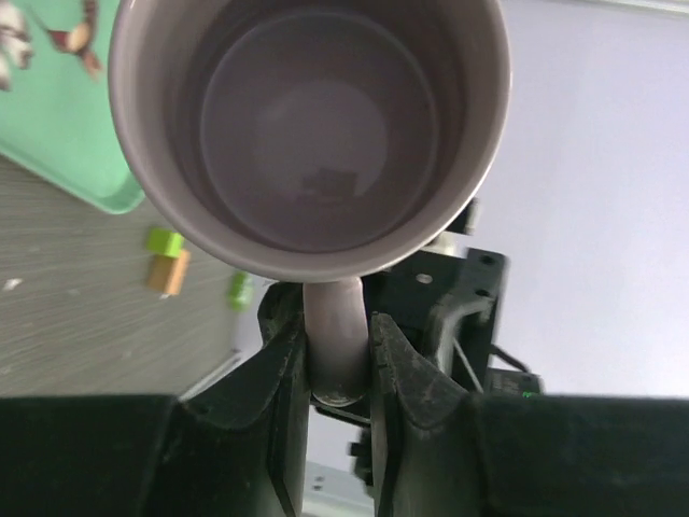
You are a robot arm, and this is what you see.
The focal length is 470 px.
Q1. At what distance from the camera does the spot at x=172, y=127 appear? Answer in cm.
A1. 11.9 cm

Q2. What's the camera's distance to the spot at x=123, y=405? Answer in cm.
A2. 3.5 cm

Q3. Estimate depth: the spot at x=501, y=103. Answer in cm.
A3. 10.8 cm

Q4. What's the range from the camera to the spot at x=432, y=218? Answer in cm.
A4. 11.1 cm

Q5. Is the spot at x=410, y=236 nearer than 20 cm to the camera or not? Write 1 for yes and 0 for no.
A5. 1

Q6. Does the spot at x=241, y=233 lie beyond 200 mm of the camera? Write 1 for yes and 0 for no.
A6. 0

